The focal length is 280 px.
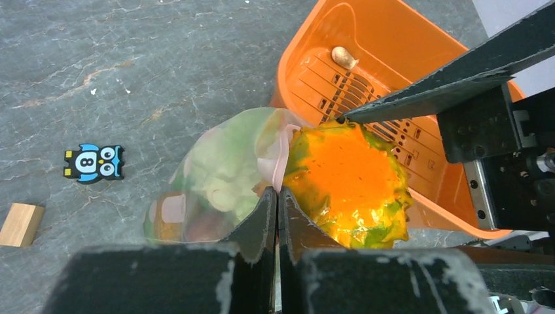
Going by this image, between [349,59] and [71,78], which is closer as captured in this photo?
[71,78]

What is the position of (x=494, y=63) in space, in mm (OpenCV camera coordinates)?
(102, -45, 134)

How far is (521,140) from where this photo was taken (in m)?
0.151

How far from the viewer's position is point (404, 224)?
15.4 cm

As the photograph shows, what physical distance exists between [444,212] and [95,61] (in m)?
0.544

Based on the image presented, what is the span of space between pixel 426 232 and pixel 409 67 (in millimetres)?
306

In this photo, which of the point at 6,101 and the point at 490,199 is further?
the point at 6,101

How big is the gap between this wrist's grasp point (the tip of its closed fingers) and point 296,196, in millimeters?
11

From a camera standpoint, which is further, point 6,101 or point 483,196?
point 6,101

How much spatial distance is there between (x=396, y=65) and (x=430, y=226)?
290mm

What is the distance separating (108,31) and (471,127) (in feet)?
1.719

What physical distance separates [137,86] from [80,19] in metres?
0.145

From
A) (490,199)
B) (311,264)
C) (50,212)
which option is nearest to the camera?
(311,264)

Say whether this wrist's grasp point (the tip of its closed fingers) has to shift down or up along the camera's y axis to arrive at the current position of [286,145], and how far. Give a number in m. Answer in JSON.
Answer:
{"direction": "up", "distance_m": 0.026}

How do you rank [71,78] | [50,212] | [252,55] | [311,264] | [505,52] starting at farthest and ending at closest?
[252,55]
[71,78]
[50,212]
[505,52]
[311,264]

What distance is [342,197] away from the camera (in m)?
0.146

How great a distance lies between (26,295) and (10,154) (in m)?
0.183

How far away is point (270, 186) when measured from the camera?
0.146 m

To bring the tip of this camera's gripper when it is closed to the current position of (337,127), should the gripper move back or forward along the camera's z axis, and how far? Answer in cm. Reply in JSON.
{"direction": "forward", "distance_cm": 2.0}

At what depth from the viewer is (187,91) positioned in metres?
0.467

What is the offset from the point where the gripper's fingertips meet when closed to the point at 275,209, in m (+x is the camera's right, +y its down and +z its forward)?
(-0.001, 0.003, -0.030)

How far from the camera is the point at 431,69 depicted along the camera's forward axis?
1.607ft

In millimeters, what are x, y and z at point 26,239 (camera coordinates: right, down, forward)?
(-314, 101, 344)

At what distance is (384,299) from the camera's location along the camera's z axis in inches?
1.18

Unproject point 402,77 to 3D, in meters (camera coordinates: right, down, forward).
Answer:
(0.227, -0.151, 0.529)

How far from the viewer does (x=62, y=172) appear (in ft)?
1.266

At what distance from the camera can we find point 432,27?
43.3 centimetres
